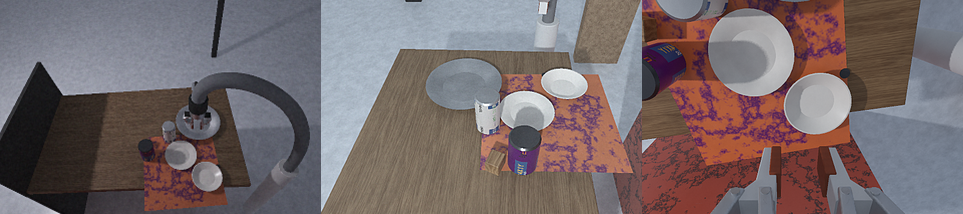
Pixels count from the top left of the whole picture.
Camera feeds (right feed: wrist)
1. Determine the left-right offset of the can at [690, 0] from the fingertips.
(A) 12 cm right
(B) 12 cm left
(B) 12 cm left
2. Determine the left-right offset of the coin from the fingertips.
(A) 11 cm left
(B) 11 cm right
(B) 11 cm right
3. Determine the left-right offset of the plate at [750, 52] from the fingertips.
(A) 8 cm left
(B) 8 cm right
(A) 8 cm left
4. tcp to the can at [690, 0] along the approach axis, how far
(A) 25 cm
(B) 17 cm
(B) 17 cm
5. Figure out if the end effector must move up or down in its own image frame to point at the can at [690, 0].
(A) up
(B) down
(A) up
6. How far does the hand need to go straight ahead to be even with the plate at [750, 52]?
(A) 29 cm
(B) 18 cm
(A) 29 cm
